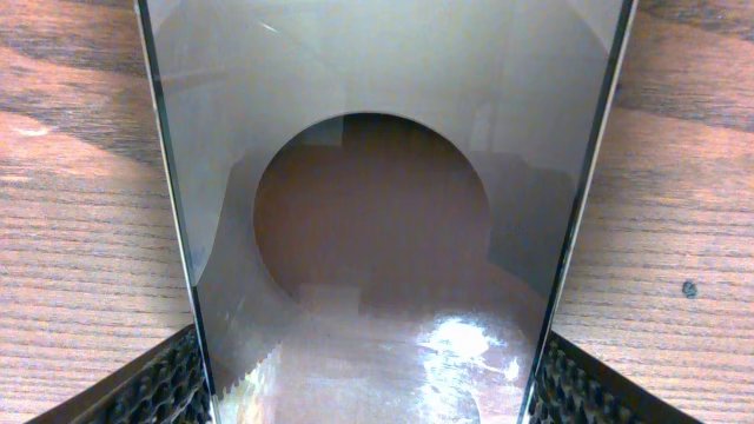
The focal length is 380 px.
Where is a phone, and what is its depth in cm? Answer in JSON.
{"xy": [381, 125], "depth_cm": 7.3}
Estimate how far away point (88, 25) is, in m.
0.07
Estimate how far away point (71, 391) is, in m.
0.11
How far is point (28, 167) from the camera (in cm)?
8.1
